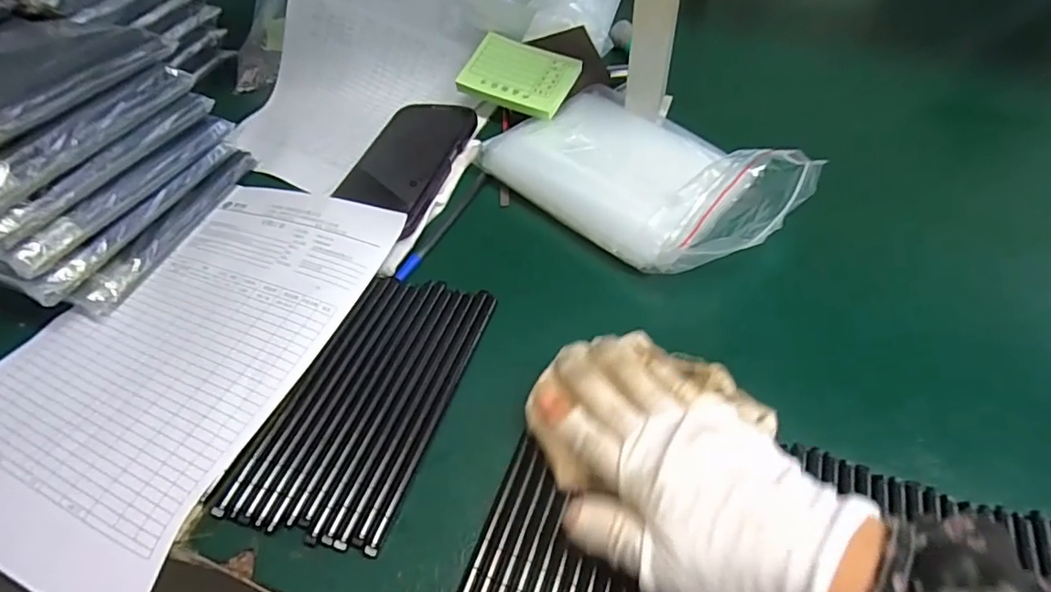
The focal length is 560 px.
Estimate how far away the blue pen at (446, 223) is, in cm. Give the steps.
Opposite edges: (486, 174), (397, 280)
Physical size parallel to the image plane ≈ 10.7 cm
Apparent size = √((486 - 397)² + (280 - 174)²) = 138 px
Depth = focal length · physical size / apparent size = 560 · 10.7 / 138 = 43.4 cm
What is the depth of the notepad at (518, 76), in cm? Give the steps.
Opposite edges: (468, 60), (569, 92)
Physical size parallel to the image plane ≈ 9.6 cm
Apparent size = √((569 - 468)² + (92 - 60)²) = 106 px
Depth = focal length · physical size / apparent size = 560 · 9.6 / 106 = 50.7 cm
